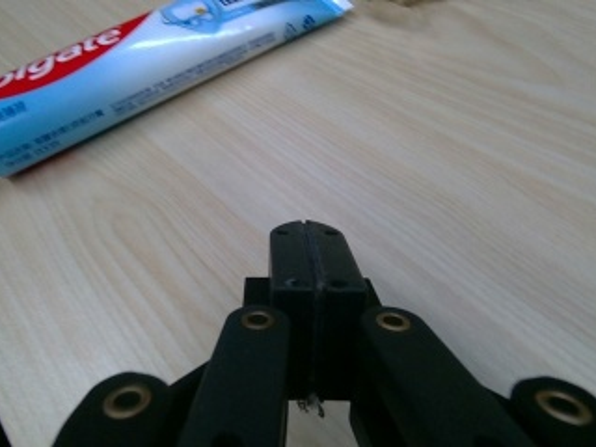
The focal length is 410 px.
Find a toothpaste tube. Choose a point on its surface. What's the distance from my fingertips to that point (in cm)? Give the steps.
Where the fingertips would meet: pixel (294, 246), depth ≈ 11.2 cm
Toothpaste tube: pixel (28, 114), depth ≈ 16.6 cm
Forward = object depth - fingertip depth = 16.6 - 11.2 = 5.4 cm
Right of the fingertips ≈ -10.5 cm
Down from the fingertips ≈ -5.1 cm
Straight-line distance = √(forward² + right² + down²) = √(5.4² + (-10.5)² + (-5.1)²) = 12.9 cm
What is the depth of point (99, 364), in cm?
13.8
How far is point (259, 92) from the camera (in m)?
0.190
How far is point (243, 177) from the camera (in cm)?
16.7
